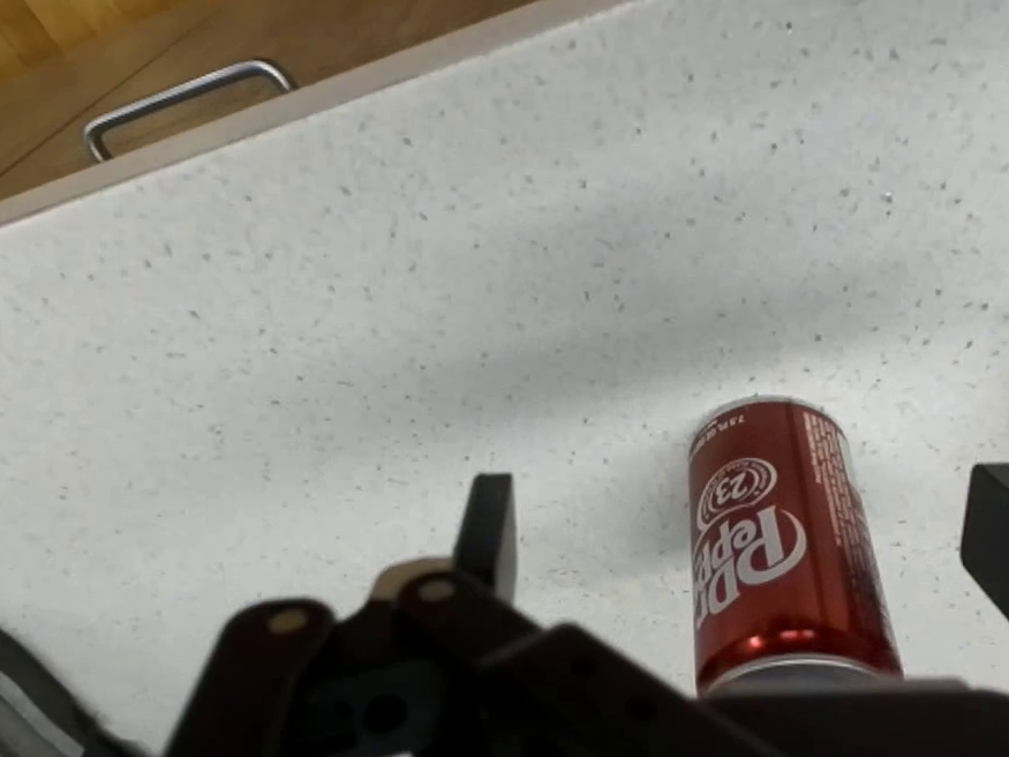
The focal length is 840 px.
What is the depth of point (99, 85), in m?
0.681
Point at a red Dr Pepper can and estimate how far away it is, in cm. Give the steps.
Location: (788, 592)
Edges: (692, 548), (867, 532)
Size in pixels = sqrt((867 - 692)**2 + (548 - 532)**2) = 176 px
Real size ~ 5.2 cm
Depth = focal length * real size / size in pixels = 840 * 5.2 / 176 = 24.8 cm
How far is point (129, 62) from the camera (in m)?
0.719
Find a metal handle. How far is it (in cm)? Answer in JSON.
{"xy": [255, 67], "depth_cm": 35.2}
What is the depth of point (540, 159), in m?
0.241
